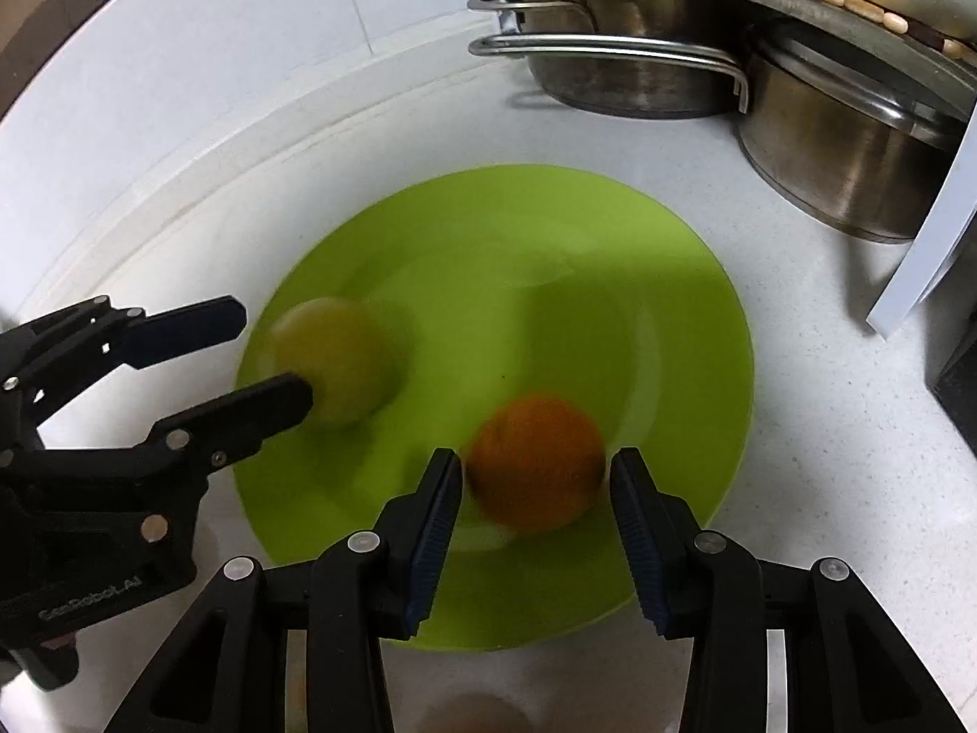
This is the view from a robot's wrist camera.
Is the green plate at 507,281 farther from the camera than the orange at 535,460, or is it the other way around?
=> The green plate.
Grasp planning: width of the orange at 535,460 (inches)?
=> 1.6 in.
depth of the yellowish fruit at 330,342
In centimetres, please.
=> 14.2 cm.
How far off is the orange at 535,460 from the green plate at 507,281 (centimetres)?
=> 9.9 cm.
